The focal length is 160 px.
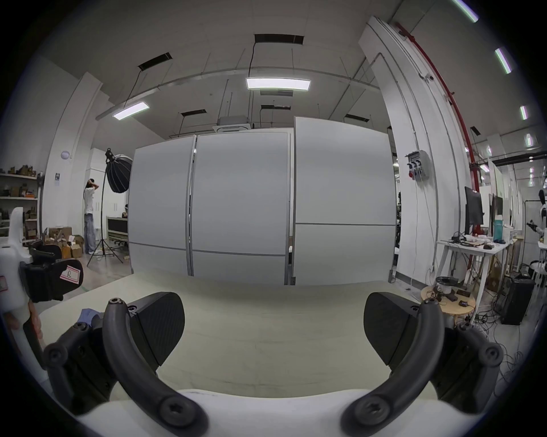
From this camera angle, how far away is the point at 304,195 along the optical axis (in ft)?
4.833

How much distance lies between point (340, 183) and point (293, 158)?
20.73 inches

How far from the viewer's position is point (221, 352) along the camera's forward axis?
1.419 feet

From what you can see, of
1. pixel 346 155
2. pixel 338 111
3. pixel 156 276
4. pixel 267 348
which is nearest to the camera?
pixel 267 348

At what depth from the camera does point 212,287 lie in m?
0.989

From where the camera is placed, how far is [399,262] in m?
1.985

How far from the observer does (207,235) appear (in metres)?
1.502

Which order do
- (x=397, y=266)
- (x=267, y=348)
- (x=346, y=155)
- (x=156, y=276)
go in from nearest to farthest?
(x=267, y=348) → (x=156, y=276) → (x=346, y=155) → (x=397, y=266)

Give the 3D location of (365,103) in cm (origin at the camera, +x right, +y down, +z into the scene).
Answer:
(358.6, -448.5, 455.7)

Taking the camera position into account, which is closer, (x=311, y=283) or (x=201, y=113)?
(x=311, y=283)

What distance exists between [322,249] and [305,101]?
21.104 feet

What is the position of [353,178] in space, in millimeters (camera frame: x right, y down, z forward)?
(813, -408, 1477)

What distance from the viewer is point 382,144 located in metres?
1.479

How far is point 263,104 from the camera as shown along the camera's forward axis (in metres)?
5.709

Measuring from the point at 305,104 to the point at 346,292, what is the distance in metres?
7.072

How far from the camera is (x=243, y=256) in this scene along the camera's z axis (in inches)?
59.04

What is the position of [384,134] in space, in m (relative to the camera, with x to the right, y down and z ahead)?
(1.330, -1.013, 1.479)

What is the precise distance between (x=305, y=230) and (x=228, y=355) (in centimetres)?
120.5

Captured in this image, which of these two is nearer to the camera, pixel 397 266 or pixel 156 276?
pixel 156 276

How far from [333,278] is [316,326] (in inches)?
37.85

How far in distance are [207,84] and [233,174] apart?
5.389 meters

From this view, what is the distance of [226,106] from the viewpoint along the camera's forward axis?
18.338 feet

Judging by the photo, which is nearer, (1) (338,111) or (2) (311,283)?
(2) (311,283)
